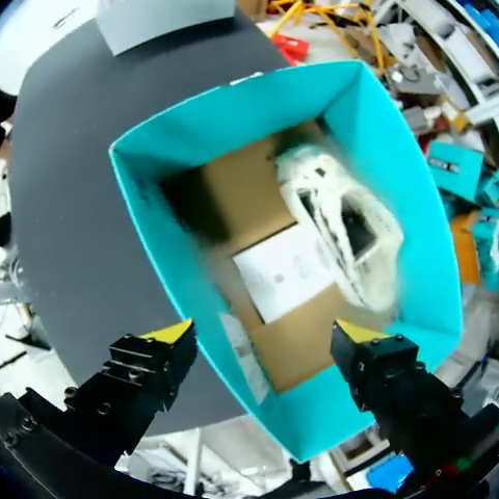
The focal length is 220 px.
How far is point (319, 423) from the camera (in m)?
0.225
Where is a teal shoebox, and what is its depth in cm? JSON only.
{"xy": [312, 416], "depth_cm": 24.5}
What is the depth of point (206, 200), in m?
0.300
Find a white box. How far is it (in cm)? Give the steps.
Location: (284, 270)
Edge pixels: (269, 238), (303, 302)
Size in the image = sqrt((303 - 269)**2 + (302 - 238)**2) = 72 px
Real size ~ 11.0 cm
Depth = focal length * real size / size in the image = 220 * 11.0 / 72 = 33.6 cm
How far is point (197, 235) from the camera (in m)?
0.299
